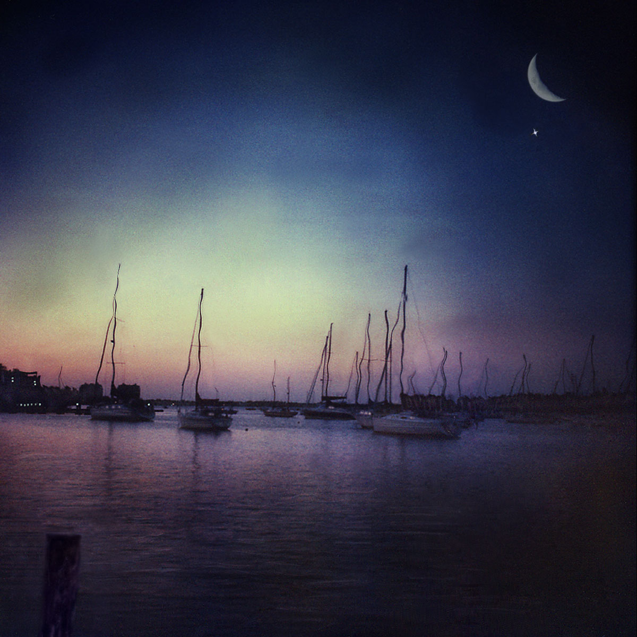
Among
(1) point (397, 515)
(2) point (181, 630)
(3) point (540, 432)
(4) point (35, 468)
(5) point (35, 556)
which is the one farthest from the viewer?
(3) point (540, 432)

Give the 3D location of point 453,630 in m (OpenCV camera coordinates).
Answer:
(0.82, 1.90, 3.54)

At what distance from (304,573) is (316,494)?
15.4ft

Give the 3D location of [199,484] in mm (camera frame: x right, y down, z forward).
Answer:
(-2120, 2950, 10344)

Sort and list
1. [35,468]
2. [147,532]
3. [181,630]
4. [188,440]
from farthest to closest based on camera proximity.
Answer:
[188,440] > [35,468] > [147,532] > [181,630]

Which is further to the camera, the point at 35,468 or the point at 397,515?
the point at 35,468

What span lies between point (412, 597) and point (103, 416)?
110ft

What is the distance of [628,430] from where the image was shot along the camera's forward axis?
26.3 m

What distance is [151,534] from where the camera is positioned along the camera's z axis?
6184 millimetres

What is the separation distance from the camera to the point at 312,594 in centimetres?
420

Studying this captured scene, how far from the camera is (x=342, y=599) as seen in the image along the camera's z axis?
13.5 ft

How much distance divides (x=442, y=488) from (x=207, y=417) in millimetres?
16812

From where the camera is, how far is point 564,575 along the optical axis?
4676 millimetres

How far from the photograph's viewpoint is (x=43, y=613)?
2.01m

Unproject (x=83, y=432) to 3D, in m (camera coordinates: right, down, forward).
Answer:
(-10.19, 4.94, 25.23)

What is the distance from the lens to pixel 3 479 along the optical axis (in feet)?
34.4

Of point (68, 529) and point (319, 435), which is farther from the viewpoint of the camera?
point (319, 435)

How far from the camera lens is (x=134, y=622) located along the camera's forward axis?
3.53 meters

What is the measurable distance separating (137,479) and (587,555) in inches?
327

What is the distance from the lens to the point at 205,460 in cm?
1483

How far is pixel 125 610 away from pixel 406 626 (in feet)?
5.88

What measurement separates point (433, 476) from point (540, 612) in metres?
8.43

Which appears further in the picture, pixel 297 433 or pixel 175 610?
pixel 297 433
